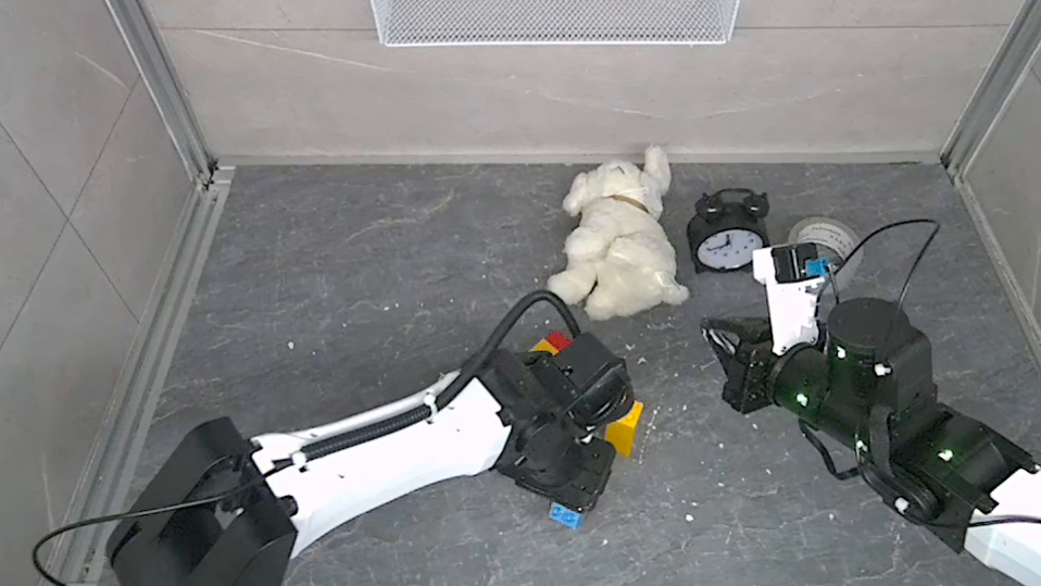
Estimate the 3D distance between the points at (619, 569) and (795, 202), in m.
0.602
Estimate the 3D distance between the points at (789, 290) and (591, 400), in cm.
19.2
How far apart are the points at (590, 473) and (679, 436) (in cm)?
23.6
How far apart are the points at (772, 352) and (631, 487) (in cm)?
31.4
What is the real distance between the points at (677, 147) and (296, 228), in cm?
59.8
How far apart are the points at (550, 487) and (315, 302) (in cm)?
47.8
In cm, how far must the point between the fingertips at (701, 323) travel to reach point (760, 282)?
9.8
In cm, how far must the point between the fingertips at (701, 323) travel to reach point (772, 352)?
10.5
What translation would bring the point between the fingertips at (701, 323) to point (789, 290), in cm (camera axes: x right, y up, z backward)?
5.4, 3.9, 9.9
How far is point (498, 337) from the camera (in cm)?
63.1
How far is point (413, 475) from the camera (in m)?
0.528
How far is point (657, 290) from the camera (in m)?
1.001
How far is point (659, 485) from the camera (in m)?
0.909
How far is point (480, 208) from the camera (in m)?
1.182
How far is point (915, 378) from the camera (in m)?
0.564
